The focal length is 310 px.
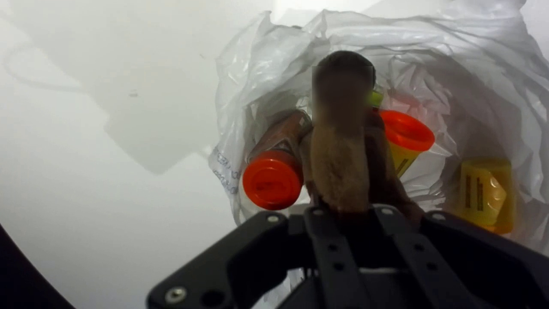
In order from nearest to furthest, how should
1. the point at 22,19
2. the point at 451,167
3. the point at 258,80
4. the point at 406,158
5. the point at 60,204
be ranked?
1. the point at 258,80
2. the point at 406,158
3. the point at 451,167
4. the point at 22,19
5. the point at 60,204

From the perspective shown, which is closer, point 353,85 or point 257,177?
point 353,85

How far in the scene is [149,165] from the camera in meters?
0.387

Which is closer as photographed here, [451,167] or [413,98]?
[413,98]

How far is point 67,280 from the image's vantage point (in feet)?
1.763

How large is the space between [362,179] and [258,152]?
4.46 inches

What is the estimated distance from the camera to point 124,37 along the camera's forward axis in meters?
0.323

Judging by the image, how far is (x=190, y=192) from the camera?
39.2 cm

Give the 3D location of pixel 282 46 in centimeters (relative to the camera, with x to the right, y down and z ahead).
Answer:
(0.4, -7.1, 20.3)

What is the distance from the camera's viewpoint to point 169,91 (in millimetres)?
337

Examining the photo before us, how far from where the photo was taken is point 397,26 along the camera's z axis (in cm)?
20.3

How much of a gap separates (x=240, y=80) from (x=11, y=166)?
421 mm

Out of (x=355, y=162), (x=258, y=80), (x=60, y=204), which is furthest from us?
(x=60, y=204)

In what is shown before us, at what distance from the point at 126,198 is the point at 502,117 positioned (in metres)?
0.420

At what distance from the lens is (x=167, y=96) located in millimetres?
340

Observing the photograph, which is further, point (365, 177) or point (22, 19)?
point (22, 19)

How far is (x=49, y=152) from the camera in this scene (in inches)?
16.49

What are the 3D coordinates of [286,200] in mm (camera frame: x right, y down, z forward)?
(8, 32, 229)

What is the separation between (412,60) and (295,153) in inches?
4.58

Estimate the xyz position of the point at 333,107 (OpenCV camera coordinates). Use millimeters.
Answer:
(26, -22, 143)

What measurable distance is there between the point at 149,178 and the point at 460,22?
0.358 m

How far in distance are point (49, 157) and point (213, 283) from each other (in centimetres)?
44.1

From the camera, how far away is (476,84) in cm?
22.5
